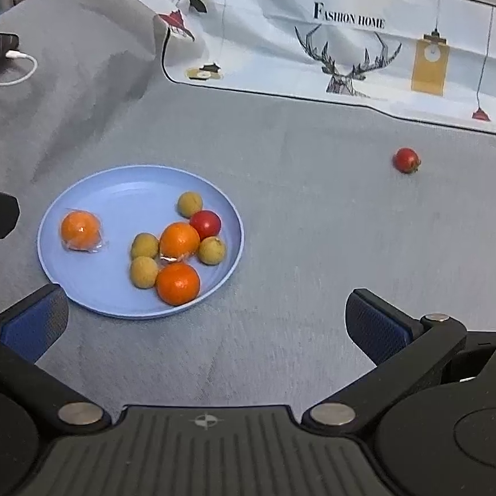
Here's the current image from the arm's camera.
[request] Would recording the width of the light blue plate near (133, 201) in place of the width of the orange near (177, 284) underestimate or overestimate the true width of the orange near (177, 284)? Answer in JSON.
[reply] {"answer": "overestimate"}
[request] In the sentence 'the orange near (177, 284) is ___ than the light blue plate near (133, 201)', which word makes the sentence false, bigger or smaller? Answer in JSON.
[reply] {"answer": "bigger"}
